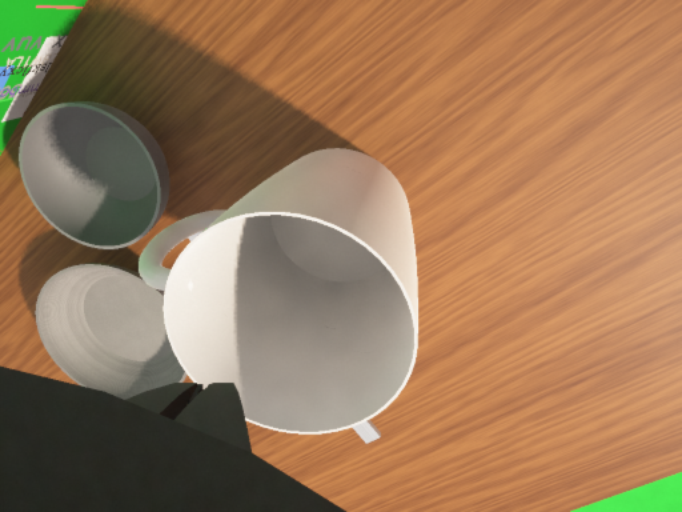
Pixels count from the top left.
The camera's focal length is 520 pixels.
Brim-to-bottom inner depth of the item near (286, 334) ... 12cm
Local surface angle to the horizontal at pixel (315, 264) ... 0 degrees
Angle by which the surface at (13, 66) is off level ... 90 degrees
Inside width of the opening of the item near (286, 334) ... 10cm
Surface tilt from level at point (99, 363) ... 47 degrees
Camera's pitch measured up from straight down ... 26 degrees
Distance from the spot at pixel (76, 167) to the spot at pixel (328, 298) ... 17cm
